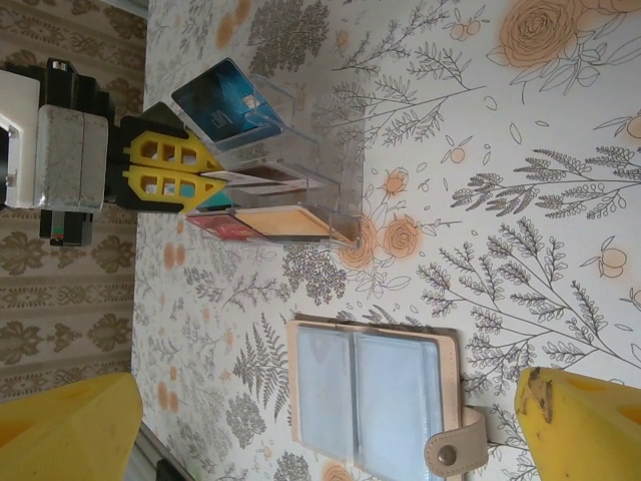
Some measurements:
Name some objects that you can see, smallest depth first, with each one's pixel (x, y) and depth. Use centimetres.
- blue card: [219, 99]; 25.9 cm
- beige card wallet: [385, 402]; 26.0 cm
- clear plastic card holder: [337, 116]; 31.5 cm
- red card: [225, 227]; 37.1 cm

